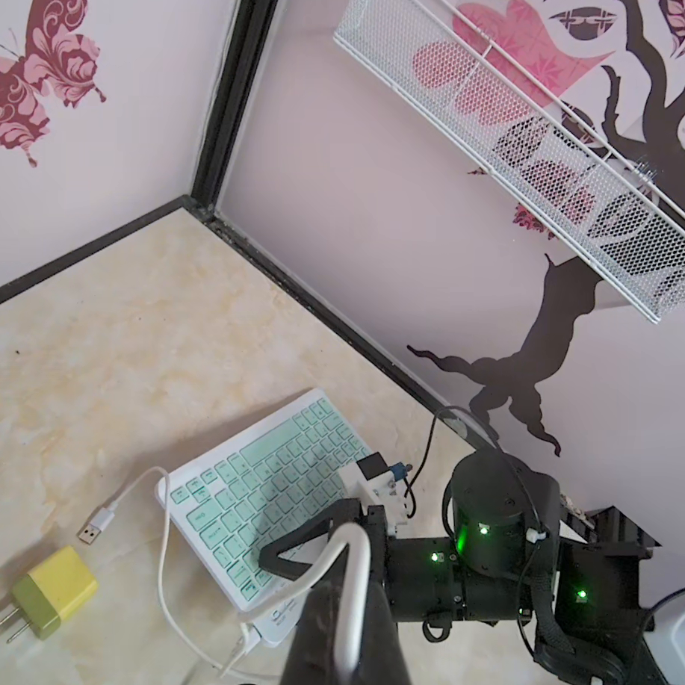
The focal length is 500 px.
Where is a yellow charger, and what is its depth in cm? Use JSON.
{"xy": [56, 591], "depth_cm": 36.2}
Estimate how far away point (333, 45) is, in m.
0.585
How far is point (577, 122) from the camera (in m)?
0.499
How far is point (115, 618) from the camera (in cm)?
39.1
